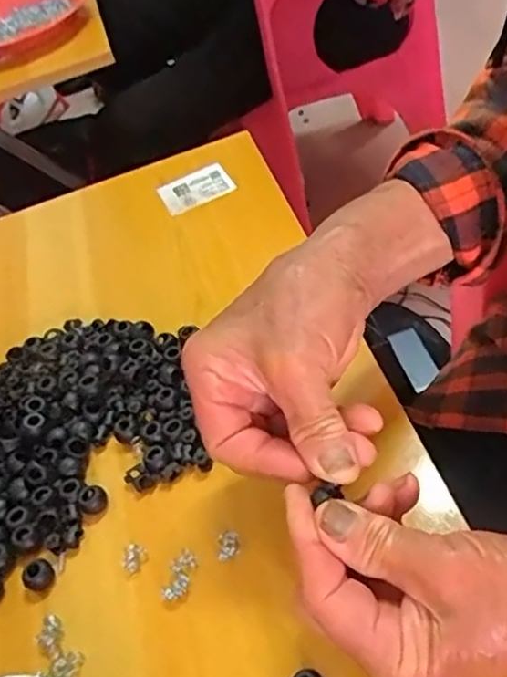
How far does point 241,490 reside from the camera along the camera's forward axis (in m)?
0.358

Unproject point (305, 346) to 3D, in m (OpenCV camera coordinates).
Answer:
(0.023, 0.003, 0.277)

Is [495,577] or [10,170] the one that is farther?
[10,170]

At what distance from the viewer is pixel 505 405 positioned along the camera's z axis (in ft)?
1.353

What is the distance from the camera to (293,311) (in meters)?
0.282

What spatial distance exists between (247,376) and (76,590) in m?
0.156

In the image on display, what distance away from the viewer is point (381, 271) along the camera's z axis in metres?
0.319

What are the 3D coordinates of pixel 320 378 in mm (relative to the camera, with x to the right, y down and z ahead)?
(29, 17, 277)

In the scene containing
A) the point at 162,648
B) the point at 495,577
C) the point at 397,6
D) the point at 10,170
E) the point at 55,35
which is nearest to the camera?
the point at 495,577

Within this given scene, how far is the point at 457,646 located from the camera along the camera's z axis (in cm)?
22.9

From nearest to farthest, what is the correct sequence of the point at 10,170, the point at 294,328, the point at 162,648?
1. the point at 294,328
2. the point at 162,648
3. the point at 10,170

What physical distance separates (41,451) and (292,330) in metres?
0.199

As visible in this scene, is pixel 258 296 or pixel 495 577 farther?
pixel 258 296

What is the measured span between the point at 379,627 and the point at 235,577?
0.337 ft

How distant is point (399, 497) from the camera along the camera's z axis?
276 mm

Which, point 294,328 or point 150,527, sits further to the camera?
point 150,527

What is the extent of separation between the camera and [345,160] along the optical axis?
4.756ft

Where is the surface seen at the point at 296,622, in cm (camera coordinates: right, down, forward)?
(2.1, 13.3, 30.1)

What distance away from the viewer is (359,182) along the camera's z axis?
1459 mm

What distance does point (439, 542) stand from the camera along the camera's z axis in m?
0.244

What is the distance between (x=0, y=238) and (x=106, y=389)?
0.852 feet

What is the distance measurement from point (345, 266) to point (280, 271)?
0.031 metres

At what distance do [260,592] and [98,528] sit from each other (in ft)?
0.340
